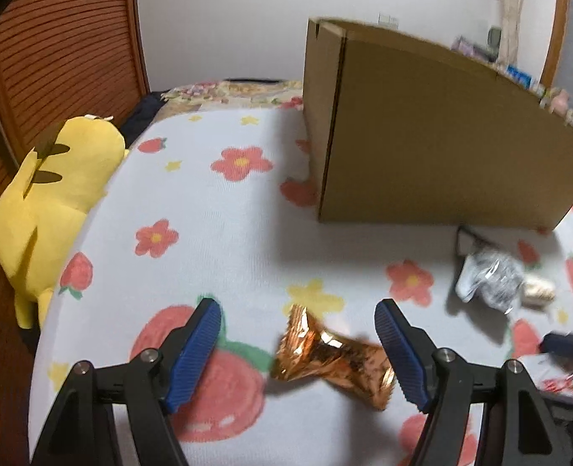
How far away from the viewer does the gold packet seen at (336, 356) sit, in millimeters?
about 103 millimeters
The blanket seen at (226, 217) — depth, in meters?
about 0.180 meters
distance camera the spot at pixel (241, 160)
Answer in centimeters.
about 22.7 centimeters
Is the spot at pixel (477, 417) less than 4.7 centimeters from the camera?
no
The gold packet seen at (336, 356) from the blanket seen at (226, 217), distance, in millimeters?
about 119 millimeters
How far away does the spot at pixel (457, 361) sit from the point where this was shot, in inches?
about 2.5 inches
